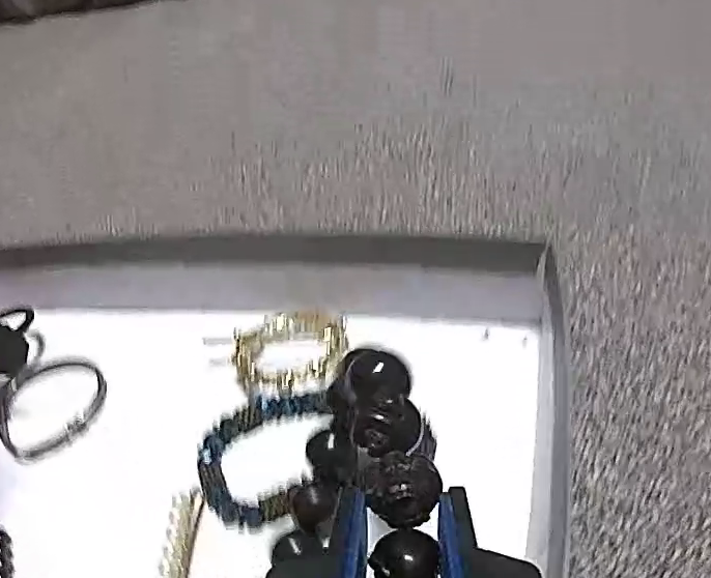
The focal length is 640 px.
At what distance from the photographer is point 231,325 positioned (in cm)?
21.7

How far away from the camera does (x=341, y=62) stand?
1.382 ft

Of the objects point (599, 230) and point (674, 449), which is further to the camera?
point (599, 230)

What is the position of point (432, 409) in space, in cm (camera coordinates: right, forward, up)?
(2.2, 18.0, -3.5)

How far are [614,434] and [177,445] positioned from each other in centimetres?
13.1

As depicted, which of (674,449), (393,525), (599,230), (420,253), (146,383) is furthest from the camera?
(599,230)

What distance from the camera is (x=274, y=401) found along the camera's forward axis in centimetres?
19.4

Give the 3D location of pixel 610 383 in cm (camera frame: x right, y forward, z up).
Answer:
(7.7, 18.1, -2.8)

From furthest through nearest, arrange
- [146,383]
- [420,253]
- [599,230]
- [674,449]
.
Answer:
[599,230], [146,383], [420,253], [674,449]

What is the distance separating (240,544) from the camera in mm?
158

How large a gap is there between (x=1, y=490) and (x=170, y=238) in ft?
0.340

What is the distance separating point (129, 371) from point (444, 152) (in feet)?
0.581

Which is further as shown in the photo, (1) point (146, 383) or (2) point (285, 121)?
(2) point (285, 121)

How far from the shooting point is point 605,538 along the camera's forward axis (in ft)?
0.466

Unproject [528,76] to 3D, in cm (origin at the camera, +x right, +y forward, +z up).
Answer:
(10.2, 36.4, 13.1)

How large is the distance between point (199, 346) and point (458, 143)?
0.165 m

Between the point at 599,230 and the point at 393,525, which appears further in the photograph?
the point at 599,230

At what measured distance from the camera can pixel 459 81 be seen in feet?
1.207

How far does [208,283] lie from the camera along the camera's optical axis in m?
0.210

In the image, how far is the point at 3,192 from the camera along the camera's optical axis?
36.6 cm

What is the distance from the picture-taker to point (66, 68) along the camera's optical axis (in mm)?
547

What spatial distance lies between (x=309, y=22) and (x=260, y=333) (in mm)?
380

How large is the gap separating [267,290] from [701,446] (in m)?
0.142
